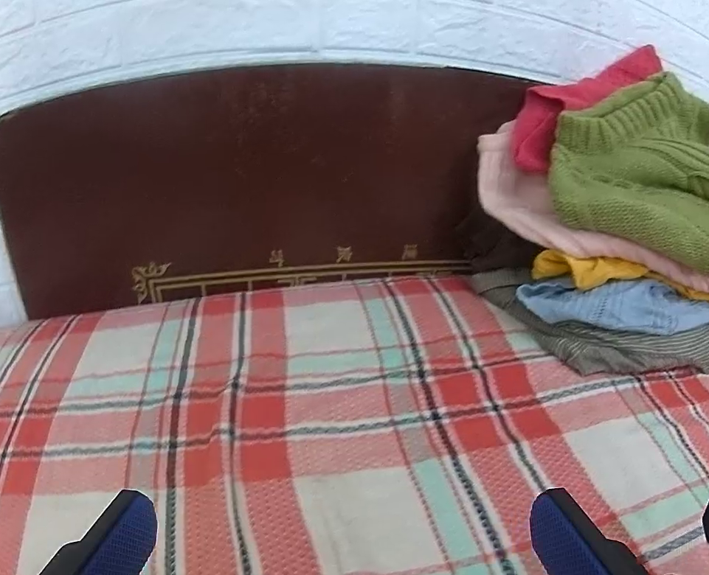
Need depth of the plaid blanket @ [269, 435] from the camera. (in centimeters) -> 27.3
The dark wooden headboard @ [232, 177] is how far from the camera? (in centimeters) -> 44.0
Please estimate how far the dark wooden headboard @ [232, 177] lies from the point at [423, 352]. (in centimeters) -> 25.5
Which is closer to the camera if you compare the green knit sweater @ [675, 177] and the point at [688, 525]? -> point at [688, 525]
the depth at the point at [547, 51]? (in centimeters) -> 42.6
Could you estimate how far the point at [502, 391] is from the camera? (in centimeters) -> 31.8
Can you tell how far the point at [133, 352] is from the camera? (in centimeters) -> 35.2
